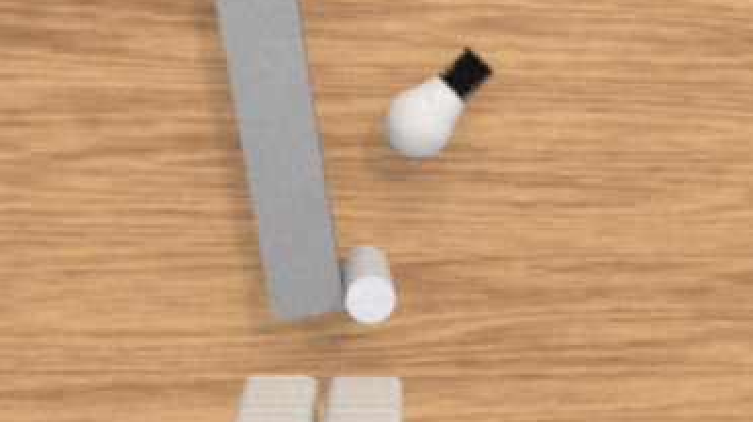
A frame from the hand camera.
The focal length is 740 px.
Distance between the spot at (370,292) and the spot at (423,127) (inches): 2.1
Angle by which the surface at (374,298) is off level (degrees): 0
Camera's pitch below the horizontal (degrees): 74
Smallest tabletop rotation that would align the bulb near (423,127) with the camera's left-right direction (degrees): 46
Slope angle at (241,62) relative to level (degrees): 0
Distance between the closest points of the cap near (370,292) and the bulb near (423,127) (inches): 1.4
